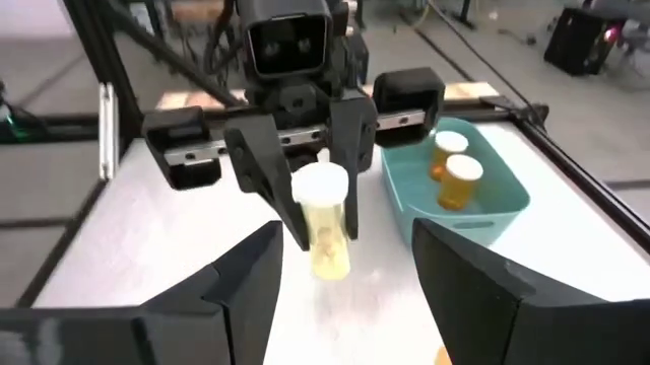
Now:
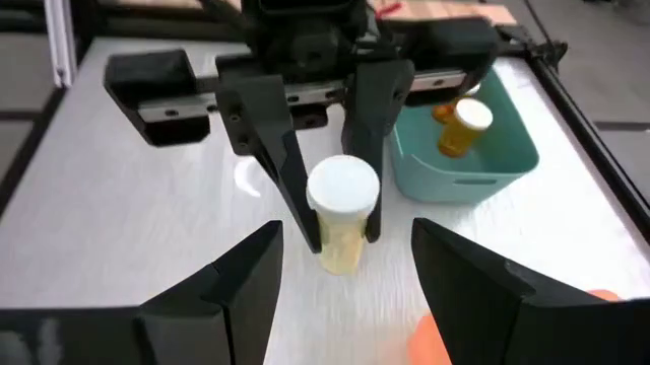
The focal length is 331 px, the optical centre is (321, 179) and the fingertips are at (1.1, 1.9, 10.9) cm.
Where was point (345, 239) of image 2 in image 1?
[330, 237]
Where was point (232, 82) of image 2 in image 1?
[235, 122]
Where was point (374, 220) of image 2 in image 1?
[351, 211]
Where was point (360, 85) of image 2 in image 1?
[333, 120]
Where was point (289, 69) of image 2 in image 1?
[281, 116]
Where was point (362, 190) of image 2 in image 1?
[336, 184]
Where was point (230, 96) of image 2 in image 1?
[234, 134]
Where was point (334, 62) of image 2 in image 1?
[314, 107]
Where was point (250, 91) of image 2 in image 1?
[249, 128]
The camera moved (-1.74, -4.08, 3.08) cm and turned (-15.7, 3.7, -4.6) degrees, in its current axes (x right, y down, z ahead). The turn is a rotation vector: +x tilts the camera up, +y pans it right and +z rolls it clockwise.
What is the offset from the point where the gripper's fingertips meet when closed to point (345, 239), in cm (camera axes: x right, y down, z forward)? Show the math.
Match in image 1: (330, 237)
Lens distortion: small
With the camera's turn undone = (330, 237) rotated by (15.7, -3.7, 4.6) degrees = (308, 145)
Shift in y = 145 - 239 = -94 px
Pixels from centre = 145 - 179 = -34 px
Depth = (focal length · move down - pixels from centre · move ahead) / shift = (331 · (-4.08) - (-34) · 3.08) / (-94) = (-1350.48 - (-104.72)) / (-94) = -1245.76 / (-94) = 13.3 cm
Right of the camera = (x - centre x) · depth / focal length = (345 - 321) · 13.3 / 331 = 1.0 cm
Down from the camera = (y - centre y) · depth / focal length = (239 - 179) · 13.3 / 331 = 2.4 cm
From the fingertips = (right, down, depth) - fingertips = (1.0, 2.4, 13.3) - (1.1, 1.9, 10.9) = (-0.1, 0.5, 2.4) cm
Between the fingers? no
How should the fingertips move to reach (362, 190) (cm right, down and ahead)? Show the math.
Match in image 1: (336, 184)
Lens distortion: small
With the camera's turn undone = (336, 184) rotated by (15.7, -3.7, 4.6) degrees = (318, 92)
Shift in y = 92 - 190 = -98 px
Pixels from centre = 92 - 179 = -87 px
Depth = (focal length · move down - pixels from centre · move ahead) / shift = (331 · (-4.08) - (-87) · 3.08) / (-98) = (-1350.48 - (-267.96)) / (-98) = -1082.52 / (-98) = 11.0 cm
Right of the camera = (x - centre x) · depth / focal length = (362 - 321) · 11.0 / 331 = 1.4 cm
Down from the camera = (y - centre y) · depth / focal length = (190 - 179) · 11.0 / 331 = 0.4 cm
From the fingertips = (right, down, depth) - fingertips = (1.4, 0.4, 11.0) - (1.1, 1.9, 10.9) = (0.3, -1.5, 0.1) cm
Between the fingers? maybe
